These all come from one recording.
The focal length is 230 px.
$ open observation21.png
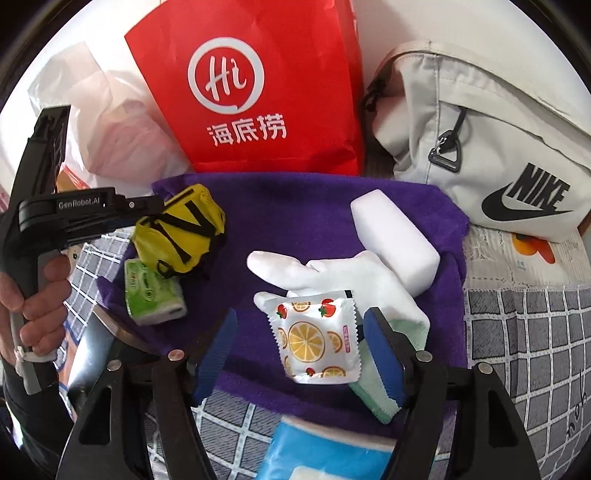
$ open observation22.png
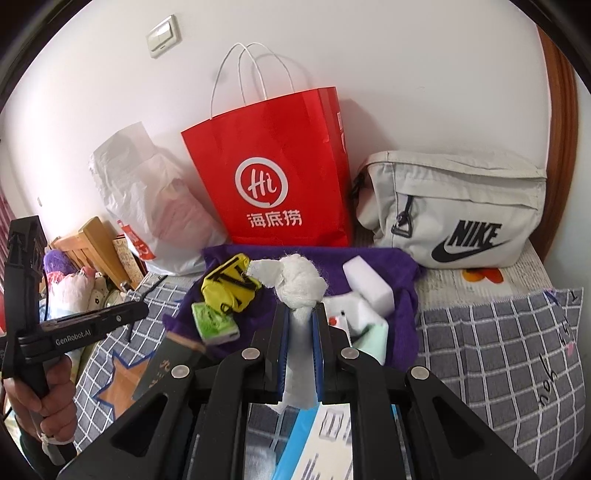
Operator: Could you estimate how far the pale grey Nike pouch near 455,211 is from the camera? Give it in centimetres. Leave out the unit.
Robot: 25.9
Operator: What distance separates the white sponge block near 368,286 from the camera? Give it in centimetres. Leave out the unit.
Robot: 26.4
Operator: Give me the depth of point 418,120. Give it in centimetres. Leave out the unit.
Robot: 30.7
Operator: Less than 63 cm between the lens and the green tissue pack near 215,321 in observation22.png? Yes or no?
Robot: Yes
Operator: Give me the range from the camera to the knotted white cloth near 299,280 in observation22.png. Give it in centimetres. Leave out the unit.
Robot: 11.3
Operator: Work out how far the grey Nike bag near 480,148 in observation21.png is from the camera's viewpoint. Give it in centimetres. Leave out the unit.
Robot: 13.8
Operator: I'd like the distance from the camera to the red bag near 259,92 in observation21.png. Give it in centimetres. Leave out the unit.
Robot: 16.9
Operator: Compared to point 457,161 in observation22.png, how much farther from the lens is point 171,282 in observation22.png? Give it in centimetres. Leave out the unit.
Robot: 19.2
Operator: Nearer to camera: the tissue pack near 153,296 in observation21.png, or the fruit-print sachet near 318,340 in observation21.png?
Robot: fruit-print sachet
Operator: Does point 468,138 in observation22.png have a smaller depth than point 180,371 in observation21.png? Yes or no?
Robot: No
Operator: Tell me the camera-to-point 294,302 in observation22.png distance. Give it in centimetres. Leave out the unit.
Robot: 11.0
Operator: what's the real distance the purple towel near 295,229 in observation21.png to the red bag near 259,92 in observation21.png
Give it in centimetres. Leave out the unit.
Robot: 14.1
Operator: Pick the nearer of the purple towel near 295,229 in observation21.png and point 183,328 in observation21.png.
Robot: point 183,328 in observation21.png
